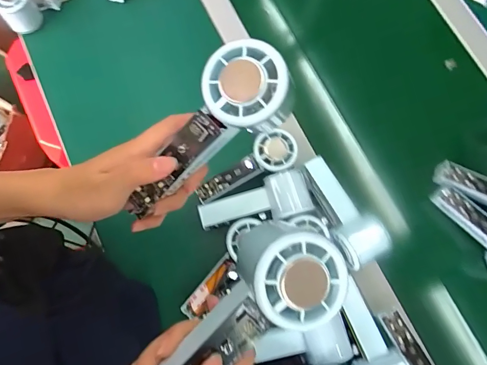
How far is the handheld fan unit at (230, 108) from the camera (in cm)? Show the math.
Edges: (246, 39), (144, 217)
Actual size: about 14.8 cm
Size in pixels = sqrt((246 - 144)^2 + (217 - 39)^2) = 205 px
Focal length: about 380 px
Depth = focal length * actual size / size in pixels = 380 * 14.8 / 205 = 27.4 cm
